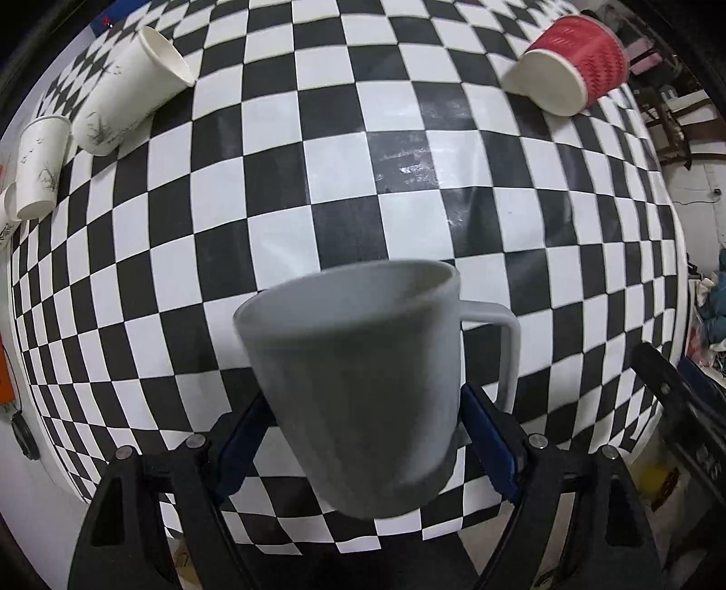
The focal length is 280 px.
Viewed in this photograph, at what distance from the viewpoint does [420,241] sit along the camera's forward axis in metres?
0.17

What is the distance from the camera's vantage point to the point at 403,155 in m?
0.16

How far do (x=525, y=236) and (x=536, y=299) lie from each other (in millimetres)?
48

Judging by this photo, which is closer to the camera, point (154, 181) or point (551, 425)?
point (154, 181)

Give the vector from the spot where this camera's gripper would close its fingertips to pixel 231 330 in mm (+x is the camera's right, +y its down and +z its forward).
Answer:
(-88, -20, 38)

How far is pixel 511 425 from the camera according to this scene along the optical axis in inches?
3.01

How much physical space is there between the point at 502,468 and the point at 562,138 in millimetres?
259

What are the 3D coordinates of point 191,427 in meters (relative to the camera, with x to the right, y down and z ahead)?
(-0.138, 0.096, 0.175)

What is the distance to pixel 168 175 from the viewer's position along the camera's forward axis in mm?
151

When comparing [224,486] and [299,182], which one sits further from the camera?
[299,182]

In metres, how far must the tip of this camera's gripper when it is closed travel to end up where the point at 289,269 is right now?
0.08

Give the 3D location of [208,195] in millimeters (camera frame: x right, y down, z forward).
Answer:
(-106, -75, 156)

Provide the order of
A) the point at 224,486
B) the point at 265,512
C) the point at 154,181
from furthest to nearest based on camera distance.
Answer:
the point at 265,512, the point at 154,181, the point at 224,486

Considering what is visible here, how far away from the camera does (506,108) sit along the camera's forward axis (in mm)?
161

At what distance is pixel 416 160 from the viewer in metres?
0.16

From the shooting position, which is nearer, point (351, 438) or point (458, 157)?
point (351, 438)

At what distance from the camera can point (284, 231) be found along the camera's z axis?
164 mm

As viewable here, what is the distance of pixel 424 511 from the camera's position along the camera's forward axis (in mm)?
199

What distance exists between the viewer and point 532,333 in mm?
185

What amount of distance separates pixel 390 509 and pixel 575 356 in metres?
0.20

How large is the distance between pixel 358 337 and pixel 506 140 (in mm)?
198

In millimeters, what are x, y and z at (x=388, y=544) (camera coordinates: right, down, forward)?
(22, 235, 201)

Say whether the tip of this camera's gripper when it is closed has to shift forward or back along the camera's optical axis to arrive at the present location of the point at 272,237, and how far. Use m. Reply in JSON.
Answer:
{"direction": "forward", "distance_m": 0.033}

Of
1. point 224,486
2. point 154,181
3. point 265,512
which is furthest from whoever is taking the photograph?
point 265,512

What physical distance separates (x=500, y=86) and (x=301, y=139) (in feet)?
0.56

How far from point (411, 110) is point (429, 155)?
0.04 metres

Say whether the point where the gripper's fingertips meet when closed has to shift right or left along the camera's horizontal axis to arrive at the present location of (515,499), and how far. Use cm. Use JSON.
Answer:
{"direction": "right", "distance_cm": 4.1}
